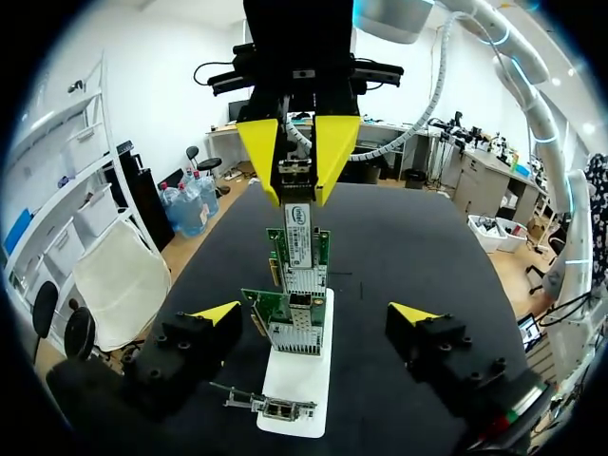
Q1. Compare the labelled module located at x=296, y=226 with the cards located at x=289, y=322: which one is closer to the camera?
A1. labelled module

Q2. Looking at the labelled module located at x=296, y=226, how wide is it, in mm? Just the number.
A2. 14

